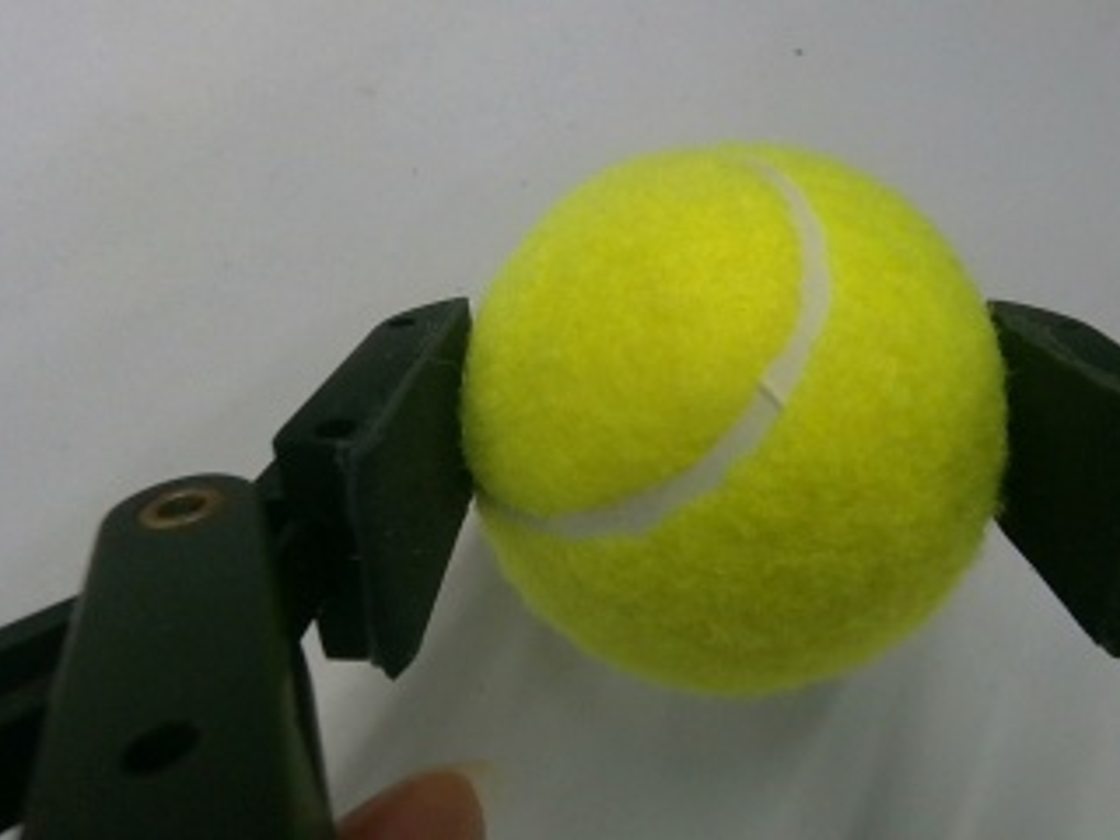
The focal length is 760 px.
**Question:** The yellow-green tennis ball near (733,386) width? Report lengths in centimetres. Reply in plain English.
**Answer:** The estimated width of the yellow-green tennis ball near (733,386) is 6.6 centimetres.

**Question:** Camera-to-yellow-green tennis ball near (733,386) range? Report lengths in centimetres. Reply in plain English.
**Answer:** The camera is separated from the yellow-green tennis ball near (733,386) by 7.8 centimetres.

